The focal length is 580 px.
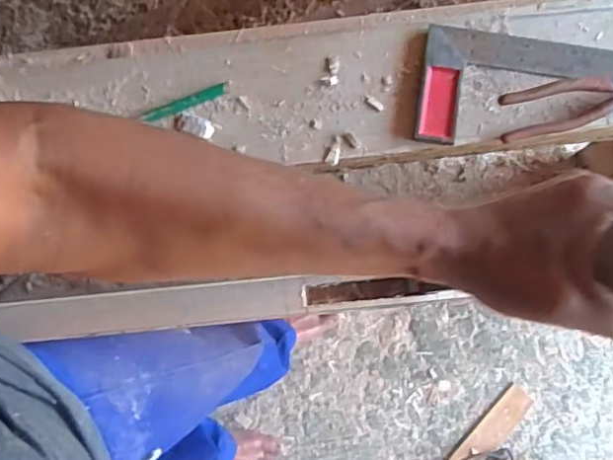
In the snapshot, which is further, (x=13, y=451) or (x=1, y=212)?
(x=13, y=451)

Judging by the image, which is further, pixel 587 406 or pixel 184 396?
pixel 587 406

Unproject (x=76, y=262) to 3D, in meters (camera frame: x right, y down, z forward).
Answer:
(-0.113, 0.016, 0.295)

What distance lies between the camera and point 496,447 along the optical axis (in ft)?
3.76

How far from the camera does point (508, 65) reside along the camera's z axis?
1.894ft

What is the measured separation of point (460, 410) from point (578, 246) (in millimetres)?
1001

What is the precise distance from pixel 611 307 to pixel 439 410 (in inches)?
38.70

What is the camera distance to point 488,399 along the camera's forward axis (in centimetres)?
118.9

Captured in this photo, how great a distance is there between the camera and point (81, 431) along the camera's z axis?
0.47 metres

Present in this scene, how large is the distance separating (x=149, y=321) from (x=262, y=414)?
0.77 meters

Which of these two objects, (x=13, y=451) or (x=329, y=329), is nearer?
(x=13, y=451)

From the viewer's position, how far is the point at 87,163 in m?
0.28

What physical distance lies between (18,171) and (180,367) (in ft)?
1.44

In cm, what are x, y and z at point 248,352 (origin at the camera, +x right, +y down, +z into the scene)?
(-8.1, 17.2, 82.1)

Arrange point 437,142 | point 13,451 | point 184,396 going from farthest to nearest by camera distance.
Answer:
point 184,396 → point 437,142 → point 13,451

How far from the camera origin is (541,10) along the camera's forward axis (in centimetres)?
58.3

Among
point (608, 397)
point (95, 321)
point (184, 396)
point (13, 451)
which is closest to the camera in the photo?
point (13, 451)

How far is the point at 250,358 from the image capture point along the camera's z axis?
823 millimetres

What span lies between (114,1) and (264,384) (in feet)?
2.73

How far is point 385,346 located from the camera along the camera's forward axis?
48.04 inches

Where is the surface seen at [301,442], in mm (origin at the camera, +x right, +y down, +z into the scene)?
(-9, 436, 1193)

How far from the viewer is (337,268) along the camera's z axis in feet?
1.05

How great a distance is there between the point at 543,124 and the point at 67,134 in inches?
17.81
